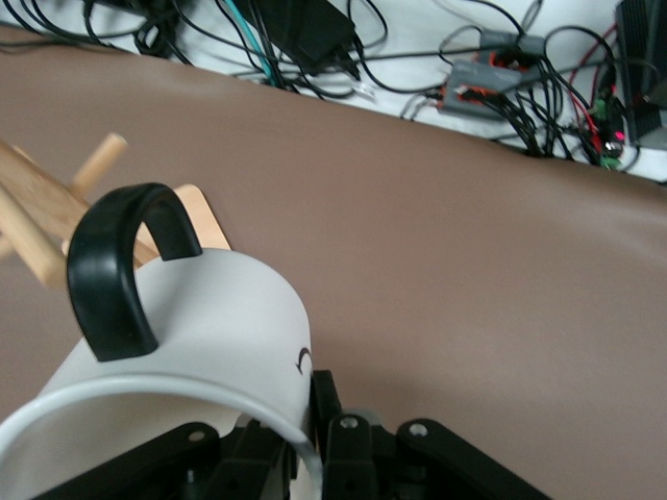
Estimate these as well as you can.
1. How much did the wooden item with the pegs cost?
Can't tell from the photo
2. Looking at this photo, would you say the cup at (208, 333) is nearer to the camera than the spot at (361, 298)? Yes or no?
Yes
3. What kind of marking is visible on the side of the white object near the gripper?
A small dark curved line
4. Estimate the true distance between the cup at (208, 333) and the spot at (124, 284). A rough figure will do.
3 cm
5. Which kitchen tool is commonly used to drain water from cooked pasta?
A colander
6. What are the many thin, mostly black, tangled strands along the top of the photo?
Cables
